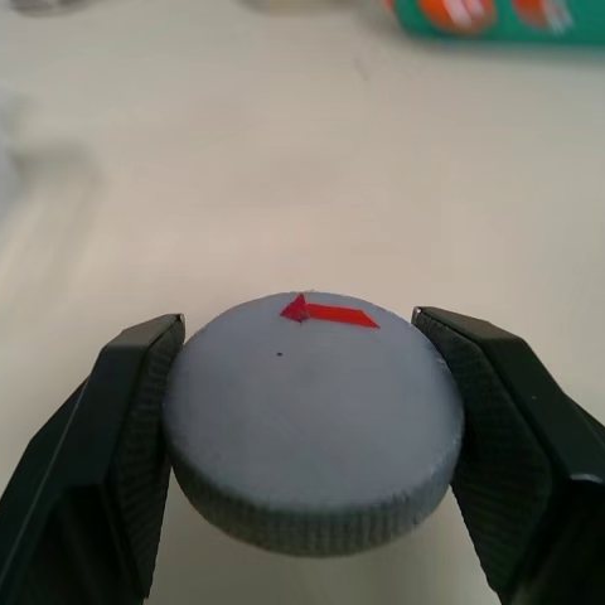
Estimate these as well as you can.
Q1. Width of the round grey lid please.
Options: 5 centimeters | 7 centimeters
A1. 5 centimeters

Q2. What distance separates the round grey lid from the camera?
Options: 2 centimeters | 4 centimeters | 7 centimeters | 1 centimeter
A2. 7 centimeters

